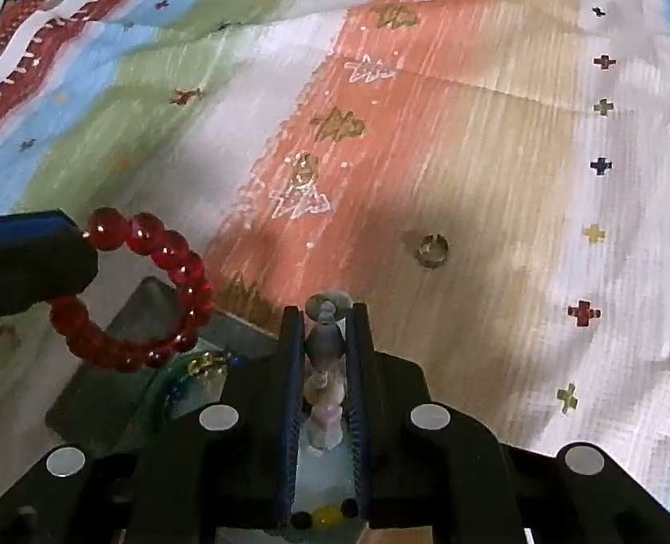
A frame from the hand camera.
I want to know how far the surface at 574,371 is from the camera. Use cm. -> 24.3 centimeters.
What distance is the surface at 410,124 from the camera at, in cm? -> 34.2 centimeters.
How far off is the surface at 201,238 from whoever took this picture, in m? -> 0.310 meters.
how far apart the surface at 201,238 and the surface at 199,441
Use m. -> 0.247 meters.
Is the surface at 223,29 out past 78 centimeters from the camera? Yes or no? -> No.
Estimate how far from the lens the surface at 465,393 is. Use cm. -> 24.9 centimeters.
